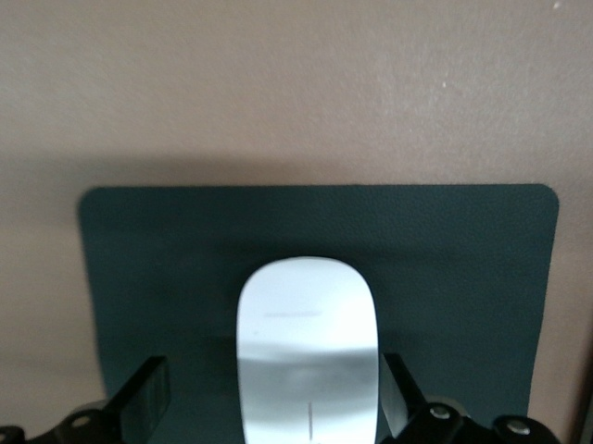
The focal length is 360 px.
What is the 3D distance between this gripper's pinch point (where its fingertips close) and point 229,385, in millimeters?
29

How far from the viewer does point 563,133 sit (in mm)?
145

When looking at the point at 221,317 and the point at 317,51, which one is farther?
the point at 221,317

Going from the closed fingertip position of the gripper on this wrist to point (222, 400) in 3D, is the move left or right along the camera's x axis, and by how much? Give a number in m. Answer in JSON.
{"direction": "left", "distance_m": 0.027}

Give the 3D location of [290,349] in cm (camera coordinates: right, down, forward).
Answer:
(-0.4, 5.1, 14.9)

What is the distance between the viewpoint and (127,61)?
137mm

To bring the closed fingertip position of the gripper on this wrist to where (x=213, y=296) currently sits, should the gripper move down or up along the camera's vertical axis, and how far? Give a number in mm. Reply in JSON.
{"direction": "up", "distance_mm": 31}

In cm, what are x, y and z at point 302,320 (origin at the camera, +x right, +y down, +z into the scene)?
(0.1, 3.9, 14.9)

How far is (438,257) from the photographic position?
0.157 metres

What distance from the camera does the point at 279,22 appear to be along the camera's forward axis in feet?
0.442

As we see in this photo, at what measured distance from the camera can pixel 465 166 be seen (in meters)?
0.148

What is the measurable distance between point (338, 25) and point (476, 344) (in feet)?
0.498

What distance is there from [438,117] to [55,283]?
17.9 centimetres

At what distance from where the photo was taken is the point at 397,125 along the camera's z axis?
0.144 meters

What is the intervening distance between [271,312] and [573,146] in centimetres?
14.2

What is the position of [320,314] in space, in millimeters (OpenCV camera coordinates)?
(9, 37, 150)

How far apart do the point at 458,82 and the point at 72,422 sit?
174 millimetres

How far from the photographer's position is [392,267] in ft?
0.518

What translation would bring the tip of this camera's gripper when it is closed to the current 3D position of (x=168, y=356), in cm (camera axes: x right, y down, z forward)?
(-5.1, -0.1, 0.4)

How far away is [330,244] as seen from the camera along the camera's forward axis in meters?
0.155

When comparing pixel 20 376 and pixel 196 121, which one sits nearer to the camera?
pixel 196 121

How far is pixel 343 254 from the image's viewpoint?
15.6 centimetres

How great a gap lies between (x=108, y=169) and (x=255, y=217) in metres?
0.063

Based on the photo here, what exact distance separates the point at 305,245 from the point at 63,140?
0.354 ft
